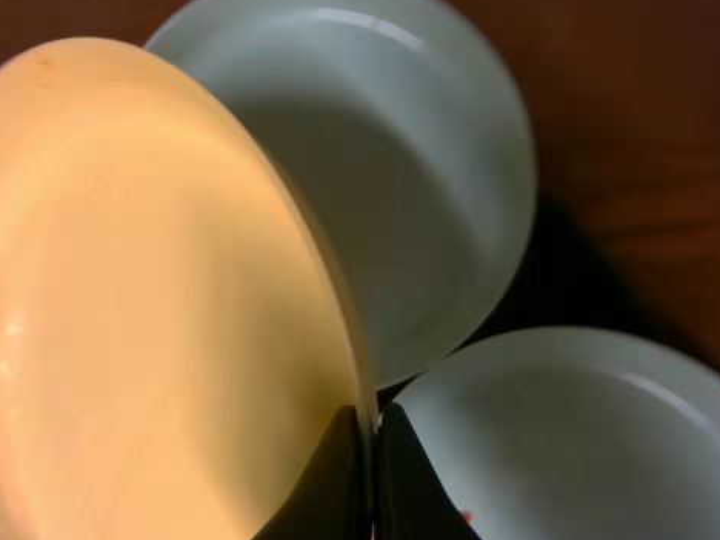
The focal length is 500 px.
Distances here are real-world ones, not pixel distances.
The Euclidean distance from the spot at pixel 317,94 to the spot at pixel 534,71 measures 13.9 centimetres.
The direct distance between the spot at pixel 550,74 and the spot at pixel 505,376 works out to 18.5 centimetres.
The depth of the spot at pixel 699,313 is 25.4 centimetres.
